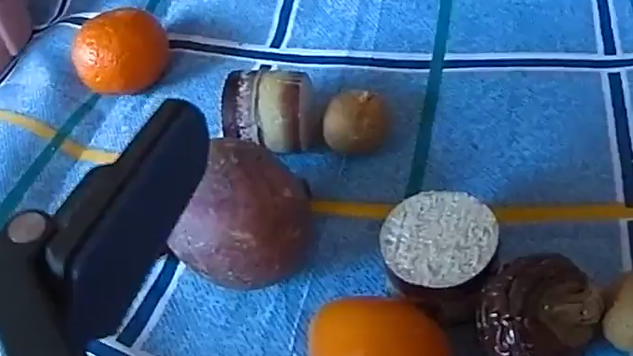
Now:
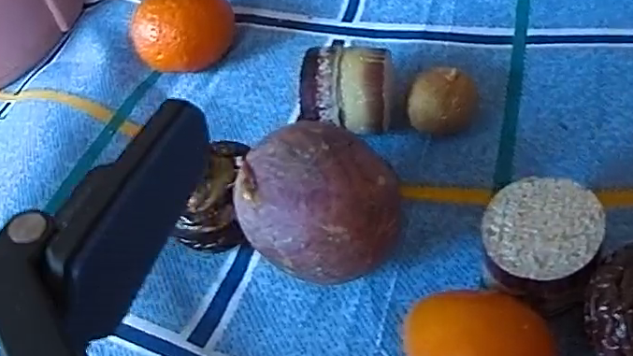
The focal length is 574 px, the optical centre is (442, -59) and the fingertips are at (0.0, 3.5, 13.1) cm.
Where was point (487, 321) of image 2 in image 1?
[384, 325]
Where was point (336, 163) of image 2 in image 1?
[244, 174]
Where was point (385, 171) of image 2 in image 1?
[295, 185]
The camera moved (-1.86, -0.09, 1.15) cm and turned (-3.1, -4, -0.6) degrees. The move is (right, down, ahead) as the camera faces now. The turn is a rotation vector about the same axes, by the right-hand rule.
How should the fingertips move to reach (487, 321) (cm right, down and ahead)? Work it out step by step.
Same point in image 1: (384, 325)
Lens distortion: too large to triangulate
Estimated depth ≈ 11.5 cm
Right of the camera ≈ 1.1 cm
Down from the camera ≈ 9.1 cm
Offset = (right, down, depth) − fingertips = (1.1, 9.1, 11.5) − (0.0, 3.5, 13.1) = (1.1, 5.6, -1.6) cm
Between the fingers? no
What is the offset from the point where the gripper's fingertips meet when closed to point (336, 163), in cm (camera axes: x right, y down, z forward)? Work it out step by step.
Same point in image 1: (244, 174)
Lens distortion: too large to triangulate
Estimated depth ≈ 14.1 cm
Right of the camera ≈ -2.8 cm
Down from the camera ≈ 5.8 cm
Offset = (right, down, depth) − fingertips = (-2.8, 5.8, 14.1) − (0.0, 3.5, 13.1) = (-2.8, 2.3, 1.0) cm
Between the fingers? no
